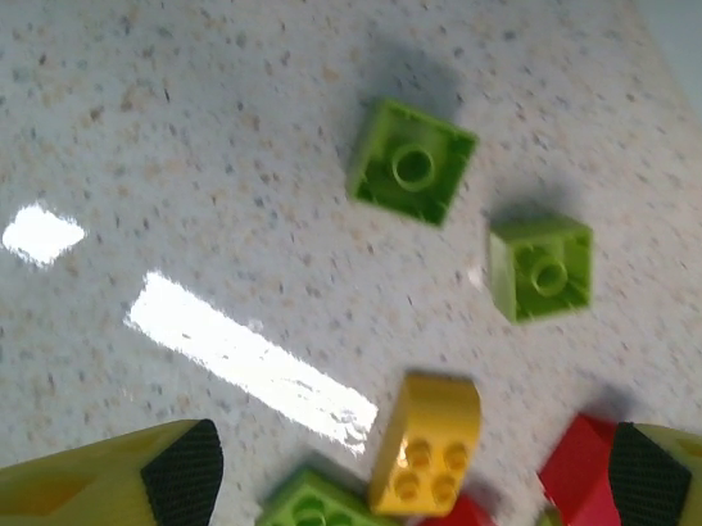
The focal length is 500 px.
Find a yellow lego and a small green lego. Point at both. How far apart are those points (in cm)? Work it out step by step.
Yellow lego: at (429, 443), depth ≈ 19.4 cm
Small green lego: at (412, 155), depth ≈ 15.3 cm
Offset in the image plane ≈ 10.3 cm
Depth offset = 19.4 − 15.3 = 4.1 cm
Distance = √(offset in the image plane² + depth offset²) = √(10.3² + 4.1²) = 11.1 cm
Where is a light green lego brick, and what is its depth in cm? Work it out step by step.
Location: (540, 261)
Edge pixels: (535, 222), (551, 315)
Size in pixels = √((551 − 535)² + (315 − 222)²) = 94 px
Actual size ≈ 3.4 cm
Distance = focal length × actual size ÷ size in pixels = 500 × 3.4 ÷ 94 = 18.1 cm
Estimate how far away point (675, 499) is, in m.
0.07
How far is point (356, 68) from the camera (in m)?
0.16
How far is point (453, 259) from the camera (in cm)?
19.0
